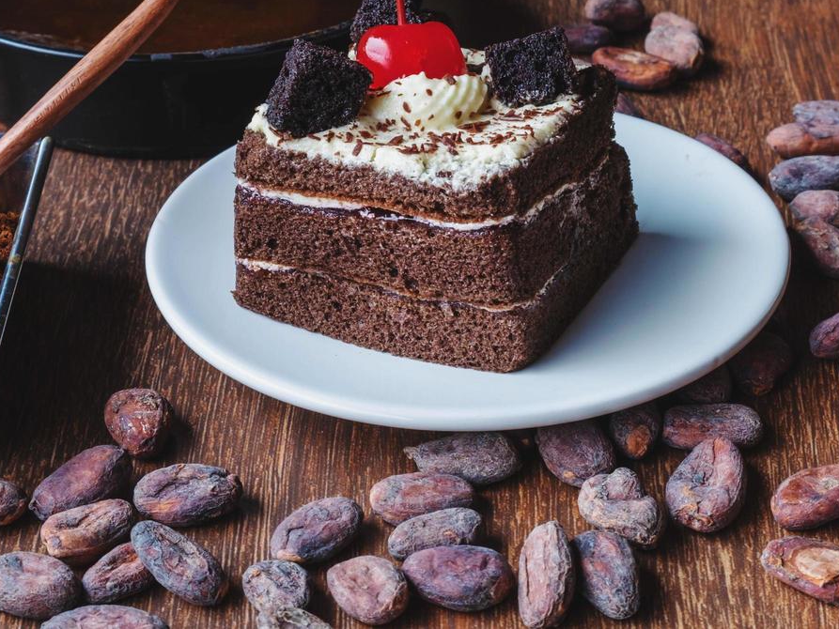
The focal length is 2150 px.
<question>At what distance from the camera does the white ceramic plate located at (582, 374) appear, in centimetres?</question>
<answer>48.0 centimetres</answer>
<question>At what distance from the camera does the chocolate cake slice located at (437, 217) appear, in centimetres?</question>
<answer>48.4 centimetres</answer>
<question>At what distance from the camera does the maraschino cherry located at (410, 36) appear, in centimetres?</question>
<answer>50.3 centimetres</answer>
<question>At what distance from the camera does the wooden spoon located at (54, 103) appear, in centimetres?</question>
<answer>51.9 centimetres</answer>
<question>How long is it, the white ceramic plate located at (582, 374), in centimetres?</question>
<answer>14.1 centimetres</answer>
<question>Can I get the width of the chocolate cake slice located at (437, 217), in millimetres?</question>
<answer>67 millimetres</answer>
